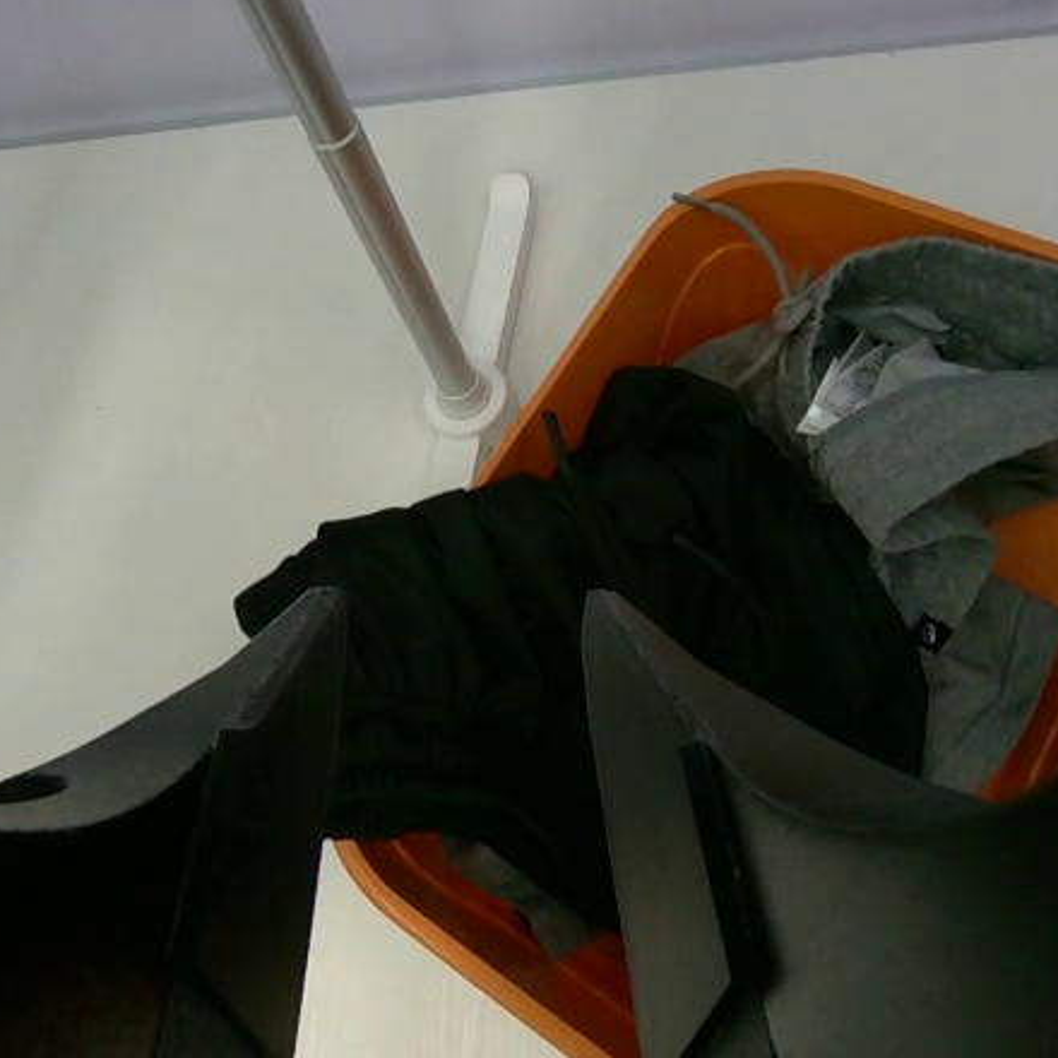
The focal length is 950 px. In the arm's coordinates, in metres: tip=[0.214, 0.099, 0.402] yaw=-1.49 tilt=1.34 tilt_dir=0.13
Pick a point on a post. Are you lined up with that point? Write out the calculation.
Post: at (325, 109)
Where the gripper would land if it went straight down: (629, 855)
Gap right in the image ≈ -0.080 m
Gap up in the image ≈ 0.257 m
Image right, in the arm's axes = (cos(yaw), sin(yaw)) = (cos(-1.49), sin(-1.49)) = (0.081, -0.997)
Image up, in the arm's axes = (-sin(yaw), cos(yaw)) = (0.997, 0.081)
Move = gap right * image right + gap up * image up = -0.080 * (0.081, -0.997) + 0.257 * (0.997, 0.081) = (0.250, 0.101) m
Goal = tip + move = (0.214, 0.099) + (0.250, 0.101) = (0.464, 0.200) m
Distance to move = sqrt(0.250^2 + 0.101^2) = 0.270 m
Lined up (within 0.02 m)? 0.270 >= 0.02, so no
